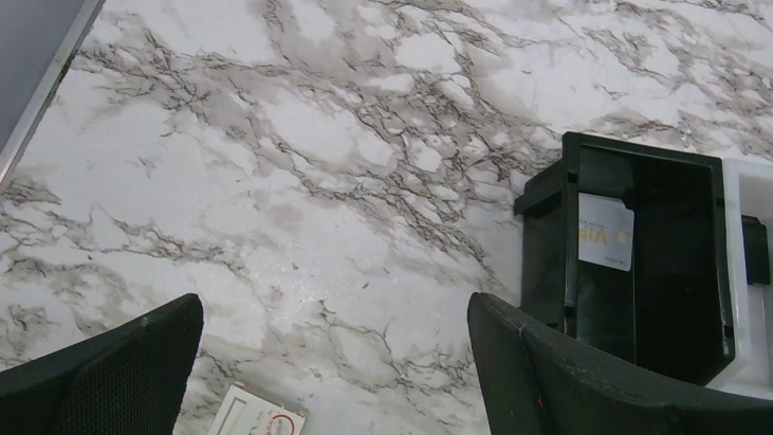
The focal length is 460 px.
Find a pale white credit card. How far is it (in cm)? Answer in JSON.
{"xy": [606, 218], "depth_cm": 38.4}
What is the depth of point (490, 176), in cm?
38.3
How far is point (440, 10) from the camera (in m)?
0.41
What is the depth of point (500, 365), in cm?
12.0
